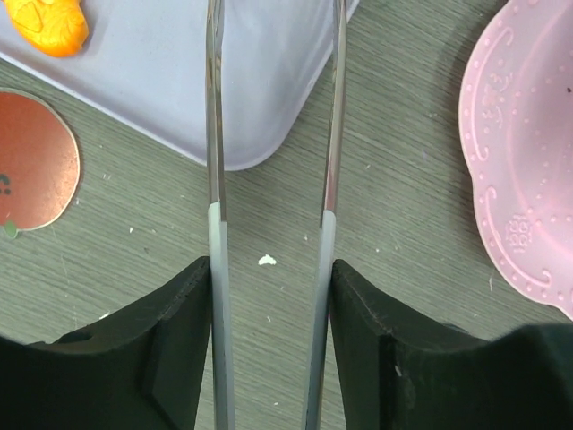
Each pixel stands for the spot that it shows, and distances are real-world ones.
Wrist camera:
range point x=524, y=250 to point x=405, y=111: 108 millimetres
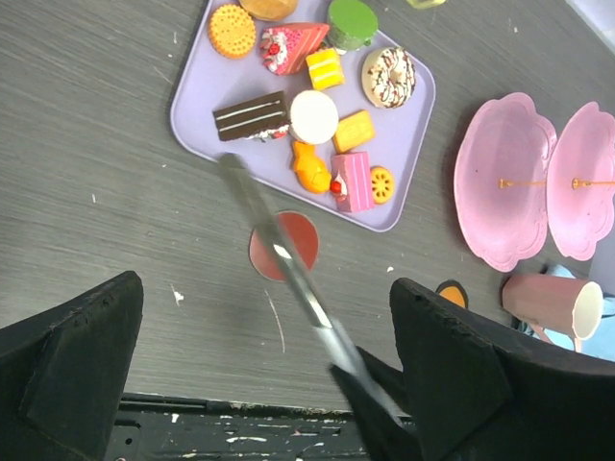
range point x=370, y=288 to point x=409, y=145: 190 millimetres
